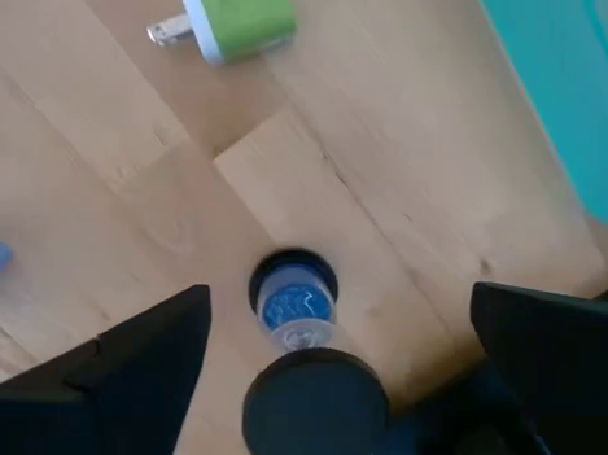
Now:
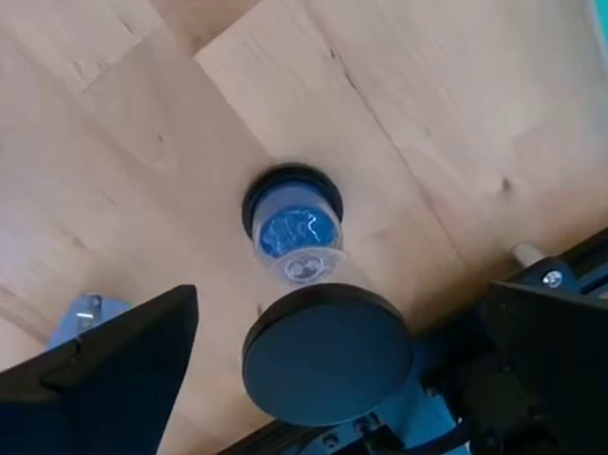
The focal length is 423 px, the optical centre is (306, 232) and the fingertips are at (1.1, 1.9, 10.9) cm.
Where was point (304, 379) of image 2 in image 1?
[294, 430]
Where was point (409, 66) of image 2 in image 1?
[389, 166]
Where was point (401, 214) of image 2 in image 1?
[390, 292]
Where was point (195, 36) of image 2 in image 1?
[214, 145]
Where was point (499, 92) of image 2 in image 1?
[468, 186]
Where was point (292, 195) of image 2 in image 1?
[292, 274]
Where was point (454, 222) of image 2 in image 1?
[440, 298]
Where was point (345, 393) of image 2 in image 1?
[331, 446]
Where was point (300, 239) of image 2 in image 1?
[298, 313]
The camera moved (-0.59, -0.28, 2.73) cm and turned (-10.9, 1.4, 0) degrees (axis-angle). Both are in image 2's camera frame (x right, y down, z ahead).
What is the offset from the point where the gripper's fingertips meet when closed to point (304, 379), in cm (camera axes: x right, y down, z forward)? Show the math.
In image 1: (294, 430)
Lens distortion: small
Corrected for the turn = (294, 430) rotated by (10.9, -1.4, 0) degrees = (285, 339)
Parallax in y = 339 - 379 = -40 px
Pixels from centre = 339 - 232 = 107 px
Depth = (focal length * move down - pixels from centre * move ahead) / parallax = (423 * (-0.28) - 107 * 2.73) / (-40) = (-118.44 - 292.11) / (-40) = -410.55 / (-40) = 10.3 cm
Right of the camera = (x - centre x) * depth / focal length = (304 - 306) * 10.3 / 423 = 0.0 cm
Down from the camera = (y - centre y) * depth / focal length = (379 - 232) * 10.3 / 423 = 3.6 cm
Offset = (right, down, depth) - fingertips = (0.0, 3.6, 10.3) - (1.1, 1.9, 10.9) = (-1.1, 1.7, -0.6) cm
Between the fingers? maybe
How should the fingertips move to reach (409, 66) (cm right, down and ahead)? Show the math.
In image 1: (389, 166)
Lens distortion: small
Corrected for the turn = (389, 166) rotated by (10.9, -1.4, 0) degrees = (382, 80)
Parallax in x = 382 - 409 = -27 px
Pixels from centre = 382 - 306 = 76 px
Depth = (focal length * move right - pixels from centre * move ahead) / parallax = (423 * (-0.59) - 76 * 2.73) / (-27) = (-249.57 - 207.48) / (-27) = -457.05 / (-27) = 16.9 cm
Right of the camera = (x - centre x) * depth / focal length = (409 - 306) * 16.9 / 423 = 4.1 cm
Down from the camera = (y - centre y) * depth / focal length = (66 - 232) * 16.9 / 423 = -6.6 cm
Offset = (right, down, depth) - fingertips = (4.1, -6.6, 16.9) - (1.1, 1.9, 10.9) = (3.0, -8.5, 6.0) cm
Between the fingers? no
